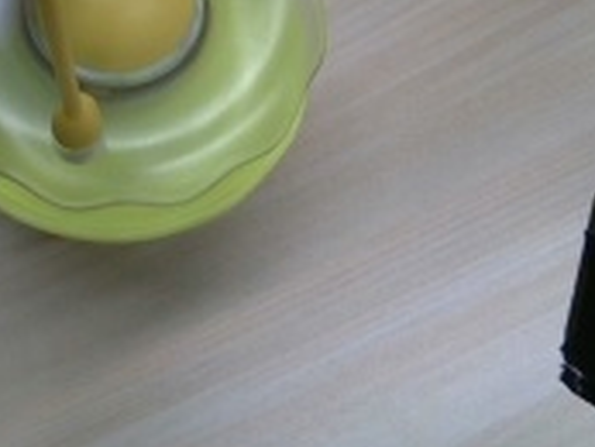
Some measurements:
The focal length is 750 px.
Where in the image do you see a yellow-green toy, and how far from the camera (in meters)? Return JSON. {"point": [115, 49], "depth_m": 0.139}
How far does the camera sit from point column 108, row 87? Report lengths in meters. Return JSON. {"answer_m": 0.140}
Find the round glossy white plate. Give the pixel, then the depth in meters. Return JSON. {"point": null, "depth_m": null}
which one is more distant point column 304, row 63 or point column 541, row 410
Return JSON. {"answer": "point column 541, row 410"}
